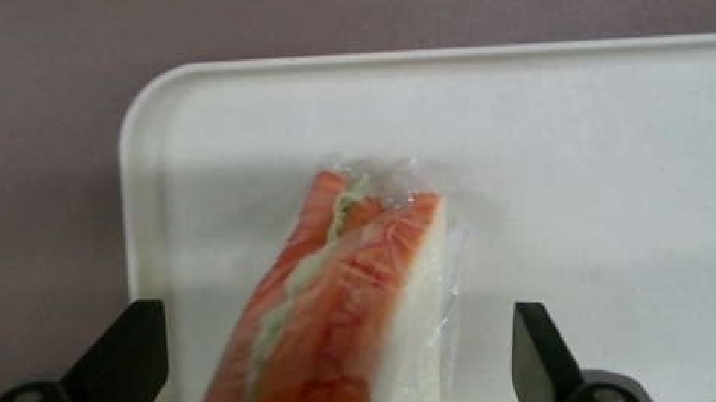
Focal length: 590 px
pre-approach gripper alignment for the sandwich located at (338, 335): 1 mm to the left / 5 mm down
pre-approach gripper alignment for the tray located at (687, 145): 131 mm to the right / 31 mm up
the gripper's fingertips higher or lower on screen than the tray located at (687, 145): lower
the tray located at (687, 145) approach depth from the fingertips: 75 mm
